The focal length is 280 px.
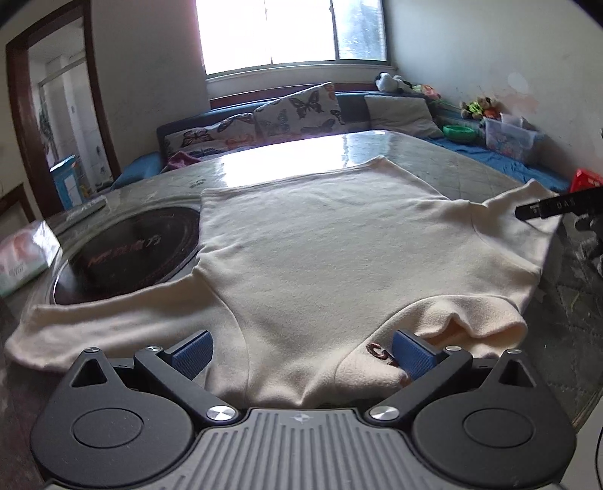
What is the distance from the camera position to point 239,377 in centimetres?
14.0

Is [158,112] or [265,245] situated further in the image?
[158,112]

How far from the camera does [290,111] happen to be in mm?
1686

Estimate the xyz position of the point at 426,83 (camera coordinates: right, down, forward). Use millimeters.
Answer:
(1228, -1829, 2172)

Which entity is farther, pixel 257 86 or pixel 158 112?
pixel 257 86

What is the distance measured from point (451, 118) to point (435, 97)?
307 mm

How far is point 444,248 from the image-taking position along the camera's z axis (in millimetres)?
222

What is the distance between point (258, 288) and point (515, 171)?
1.770m

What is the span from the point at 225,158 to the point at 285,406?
0.557 metres

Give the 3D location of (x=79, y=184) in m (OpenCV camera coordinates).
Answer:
(-2.885, -1.055, 2.632)

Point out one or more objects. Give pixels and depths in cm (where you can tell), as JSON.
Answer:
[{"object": "round black induction hotplate", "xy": [124, 249], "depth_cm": 30.2}, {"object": "red label", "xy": [381, 352], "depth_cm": 14.3}, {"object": "tissue pack", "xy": [26, 256]}]

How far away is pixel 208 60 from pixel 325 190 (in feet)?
8.698

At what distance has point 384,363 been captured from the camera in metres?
0.134

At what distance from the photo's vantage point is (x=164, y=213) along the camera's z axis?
1.222 ft

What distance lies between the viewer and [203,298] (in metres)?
0.196

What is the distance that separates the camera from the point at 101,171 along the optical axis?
3081 mm

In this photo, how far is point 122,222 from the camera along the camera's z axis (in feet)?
1.217

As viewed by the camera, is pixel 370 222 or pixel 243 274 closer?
pixel 243 274
